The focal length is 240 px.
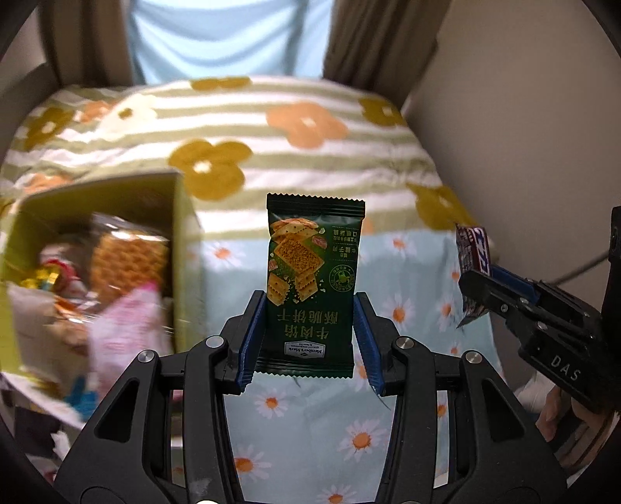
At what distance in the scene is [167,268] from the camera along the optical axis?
20.2 cm

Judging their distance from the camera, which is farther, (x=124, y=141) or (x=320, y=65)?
(x=320, y=65)

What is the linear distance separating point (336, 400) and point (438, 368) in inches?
9.28

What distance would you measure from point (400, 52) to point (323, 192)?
94.0cm

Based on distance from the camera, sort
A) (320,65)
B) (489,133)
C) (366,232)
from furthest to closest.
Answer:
(320,65) > (489,133) > (366,232)

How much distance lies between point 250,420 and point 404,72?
1.422 meters

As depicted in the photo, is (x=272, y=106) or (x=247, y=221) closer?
(x=247, y=221)

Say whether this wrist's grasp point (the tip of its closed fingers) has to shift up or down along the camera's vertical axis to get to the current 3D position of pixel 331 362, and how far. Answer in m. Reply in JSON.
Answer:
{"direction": "down", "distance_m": 0.026}

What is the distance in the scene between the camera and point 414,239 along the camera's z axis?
0.407 meters

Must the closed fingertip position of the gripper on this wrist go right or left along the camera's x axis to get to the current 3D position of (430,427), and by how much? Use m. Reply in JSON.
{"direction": "right", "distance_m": 0.030}

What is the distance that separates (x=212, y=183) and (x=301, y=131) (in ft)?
1.179

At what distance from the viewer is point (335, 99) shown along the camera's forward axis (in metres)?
0.910

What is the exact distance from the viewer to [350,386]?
0.832 ft

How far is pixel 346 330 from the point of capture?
10.9cm

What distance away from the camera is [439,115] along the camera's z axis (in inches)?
34.74

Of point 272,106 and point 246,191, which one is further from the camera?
point 272,106

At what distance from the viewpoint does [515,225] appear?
0.583 meters

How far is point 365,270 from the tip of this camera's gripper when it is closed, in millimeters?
233

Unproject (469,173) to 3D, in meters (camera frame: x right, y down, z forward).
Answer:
(0.632, -0.255, 0.772)

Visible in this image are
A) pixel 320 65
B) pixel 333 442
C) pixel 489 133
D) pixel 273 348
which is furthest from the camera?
pixel 320 65

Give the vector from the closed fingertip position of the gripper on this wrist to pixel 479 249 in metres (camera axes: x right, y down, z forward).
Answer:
(0.125, -0.026, 0.014)

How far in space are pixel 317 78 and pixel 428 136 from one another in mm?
613

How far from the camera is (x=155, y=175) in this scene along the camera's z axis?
203mm

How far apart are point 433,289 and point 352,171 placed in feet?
1.545

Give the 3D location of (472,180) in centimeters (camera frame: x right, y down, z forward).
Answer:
(63.6, -22.8, 76.0)

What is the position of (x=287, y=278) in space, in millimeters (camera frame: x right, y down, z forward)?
(-11, 19, 111)

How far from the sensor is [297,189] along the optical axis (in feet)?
2.084
